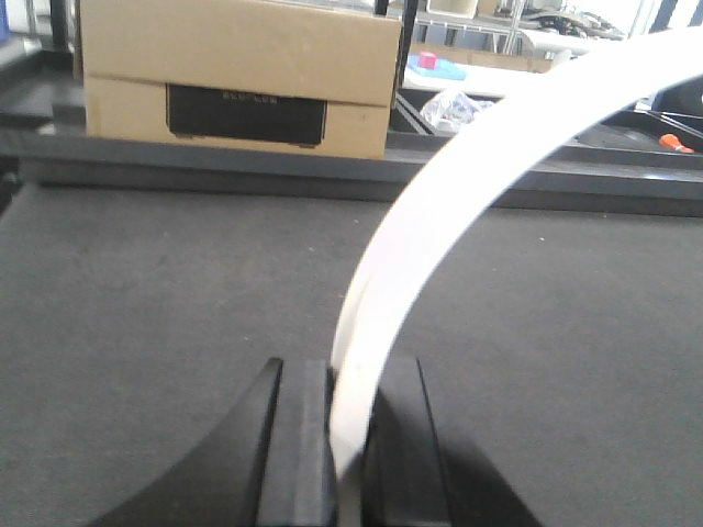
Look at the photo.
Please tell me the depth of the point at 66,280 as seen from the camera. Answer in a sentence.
It's 24.6 inches away.
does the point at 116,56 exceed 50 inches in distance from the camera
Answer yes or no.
No.
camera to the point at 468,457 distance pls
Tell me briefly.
Depth: 3.2 inches.
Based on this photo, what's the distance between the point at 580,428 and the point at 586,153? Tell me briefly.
About 33.1 inches.
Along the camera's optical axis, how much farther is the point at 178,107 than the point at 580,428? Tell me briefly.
About 12.3 inches further away.
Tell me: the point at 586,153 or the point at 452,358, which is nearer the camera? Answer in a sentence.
The point at 452,358 is closer to the camera.
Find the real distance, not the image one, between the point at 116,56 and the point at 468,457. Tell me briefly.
Close to 33.1 inches.
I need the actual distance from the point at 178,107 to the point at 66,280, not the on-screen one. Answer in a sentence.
They're about 13.2 inches apart.
